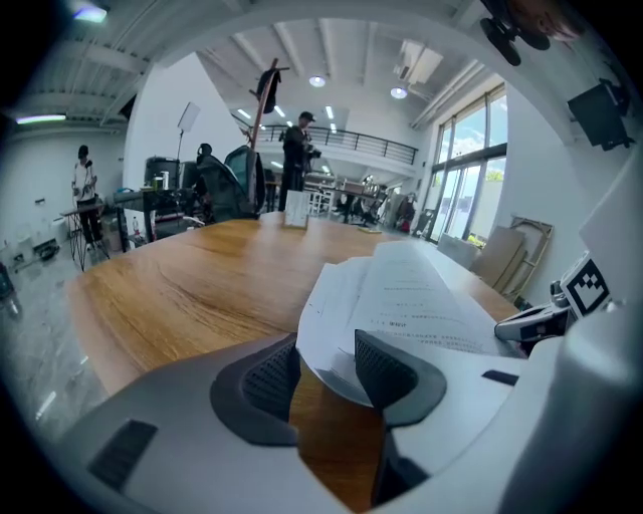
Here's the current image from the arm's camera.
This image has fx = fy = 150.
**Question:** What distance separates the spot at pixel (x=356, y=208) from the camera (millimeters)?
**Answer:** Roughly 2888 mm.

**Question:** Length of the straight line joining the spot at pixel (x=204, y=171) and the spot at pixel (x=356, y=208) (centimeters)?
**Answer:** They're about 266.4 cm apart.

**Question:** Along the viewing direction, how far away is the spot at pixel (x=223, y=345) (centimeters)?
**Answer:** Estimated at 11.0 cm.

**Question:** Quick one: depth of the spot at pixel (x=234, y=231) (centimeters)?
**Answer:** That's 40.8 cm.

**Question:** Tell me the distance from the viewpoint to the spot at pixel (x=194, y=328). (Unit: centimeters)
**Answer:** Around 11.4 cm.

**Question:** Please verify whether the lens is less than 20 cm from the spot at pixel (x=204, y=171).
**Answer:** No.

